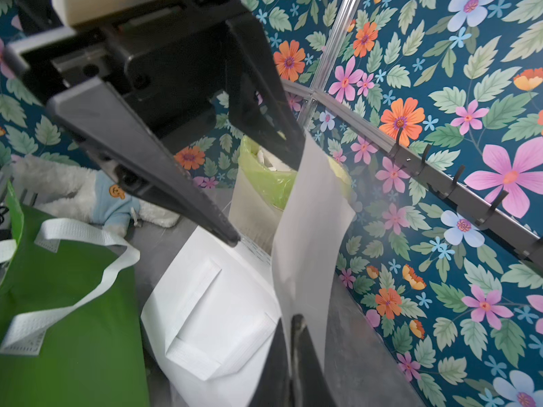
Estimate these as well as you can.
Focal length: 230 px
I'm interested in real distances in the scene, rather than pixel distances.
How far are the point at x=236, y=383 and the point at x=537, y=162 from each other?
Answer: 22.5 inches
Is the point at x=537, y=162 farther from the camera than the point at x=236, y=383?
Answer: Yep
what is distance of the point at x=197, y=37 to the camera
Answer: 4.5 inches
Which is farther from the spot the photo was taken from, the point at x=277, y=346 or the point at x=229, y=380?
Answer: The point at x=229, y=380
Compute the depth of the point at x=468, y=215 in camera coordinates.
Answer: 17.3 inches
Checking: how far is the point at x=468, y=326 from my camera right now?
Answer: 17.5 inches
